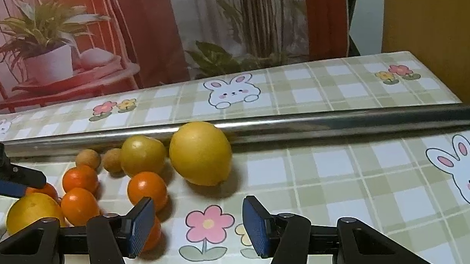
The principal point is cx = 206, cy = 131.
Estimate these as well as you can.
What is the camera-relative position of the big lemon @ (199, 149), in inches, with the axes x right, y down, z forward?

(0.0, 0.5, 10.0)

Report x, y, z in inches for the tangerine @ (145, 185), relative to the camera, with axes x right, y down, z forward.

(-1.9, 1.8, 10.0)

